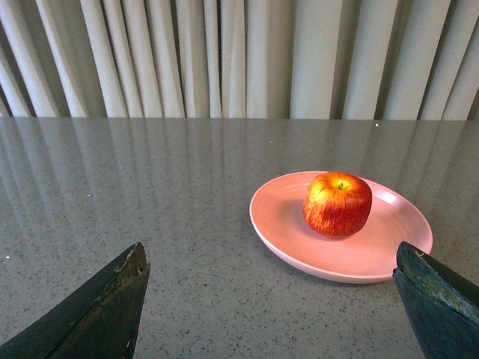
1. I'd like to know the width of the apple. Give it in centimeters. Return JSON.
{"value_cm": 7}
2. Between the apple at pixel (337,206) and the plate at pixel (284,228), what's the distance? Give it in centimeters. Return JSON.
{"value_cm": 7}
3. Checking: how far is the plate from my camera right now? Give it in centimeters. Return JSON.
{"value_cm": 35}
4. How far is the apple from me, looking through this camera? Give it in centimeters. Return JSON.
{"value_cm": 29}
